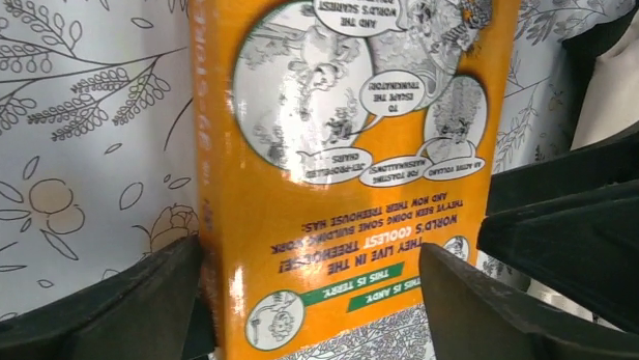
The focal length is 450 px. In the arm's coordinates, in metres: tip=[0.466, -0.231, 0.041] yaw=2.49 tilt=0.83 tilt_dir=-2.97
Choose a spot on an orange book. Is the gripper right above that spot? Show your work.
Orange book: at (351, 32)
Spot straight below the gripper: (309, 251)
Gap right in the picture ≈ 0.009 m
Gap up in the picture ≈ 0.070 m
Picture right, in the arm's axes = (cos(yaw), sin(yaw)) = (cos(2.49), sin(2.49)) = (-0.795, 0.606)
Picture up, in the arm's axes = (-sin(yaw), cos(yaw)) = (-0.606, -0.795)
Move = gap right × picture right + gap up × picture up = 0.009 × (-0.795, 0.606) + 0.070 × (-0.606, -0.795) = (-0.050, -0.050) m
New position = tip + move = (0.466, -0.231) + (-0.050, -0.050) = (0.416, -0.281) m
Length of the move = √((-0.050)² + (-0.050)²) = 0.071 m
Lined up (within 0.02 m)? 0.071 ≥ 0.02, so no
